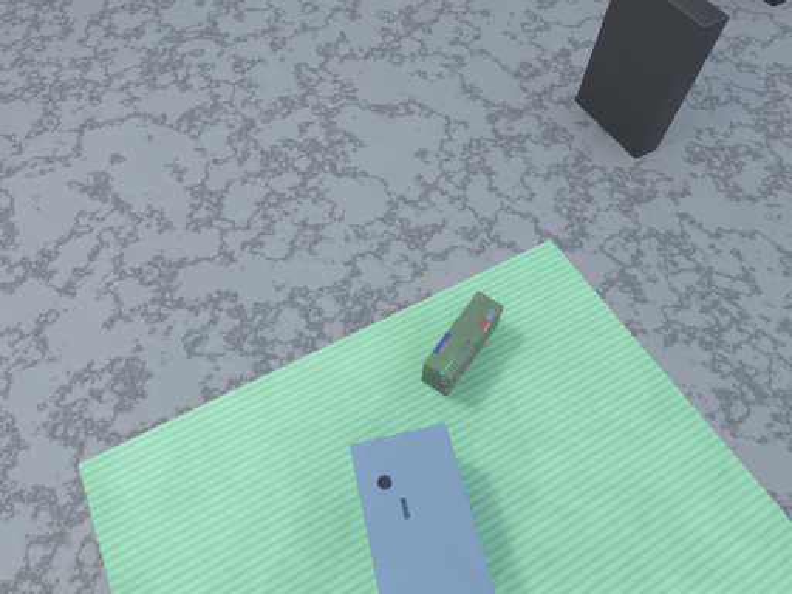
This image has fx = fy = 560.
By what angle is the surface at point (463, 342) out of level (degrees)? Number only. 1
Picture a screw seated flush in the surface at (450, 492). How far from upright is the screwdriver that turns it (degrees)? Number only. 0
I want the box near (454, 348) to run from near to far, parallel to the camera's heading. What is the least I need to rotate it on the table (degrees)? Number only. 34
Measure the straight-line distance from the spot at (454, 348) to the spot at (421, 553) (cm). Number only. 19
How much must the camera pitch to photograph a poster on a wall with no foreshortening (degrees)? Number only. 59
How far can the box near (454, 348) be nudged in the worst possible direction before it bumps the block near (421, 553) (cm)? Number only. 5
